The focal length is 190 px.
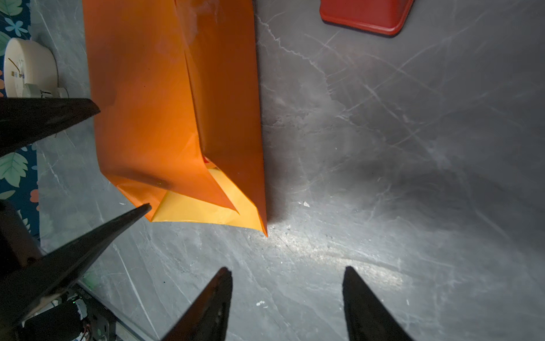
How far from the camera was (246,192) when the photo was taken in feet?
0.489

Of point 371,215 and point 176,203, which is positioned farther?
point 176,203

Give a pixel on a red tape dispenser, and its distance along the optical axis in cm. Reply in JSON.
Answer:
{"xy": [366, 13], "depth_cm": 12.9}

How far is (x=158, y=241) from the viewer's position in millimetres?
282

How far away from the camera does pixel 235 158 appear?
147mm

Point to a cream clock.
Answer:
(27, 67)

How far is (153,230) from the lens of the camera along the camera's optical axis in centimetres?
28.5

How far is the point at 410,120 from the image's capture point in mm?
133

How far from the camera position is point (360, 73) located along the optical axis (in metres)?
0.146

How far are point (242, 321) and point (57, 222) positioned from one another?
51.1 centimetres

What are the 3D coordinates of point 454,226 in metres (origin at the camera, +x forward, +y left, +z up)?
(0.125, -0.122, -0.035)

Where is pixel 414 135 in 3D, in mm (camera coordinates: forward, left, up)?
(132, -101, 23)

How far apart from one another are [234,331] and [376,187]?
0.216 m

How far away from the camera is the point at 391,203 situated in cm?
14.2

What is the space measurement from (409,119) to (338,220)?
0.290 ft

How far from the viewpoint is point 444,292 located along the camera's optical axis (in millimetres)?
130

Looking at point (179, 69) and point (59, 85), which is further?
point (59, 85)

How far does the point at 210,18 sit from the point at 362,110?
126 millimetres

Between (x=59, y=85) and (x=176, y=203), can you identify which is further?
(x=59, y=85)
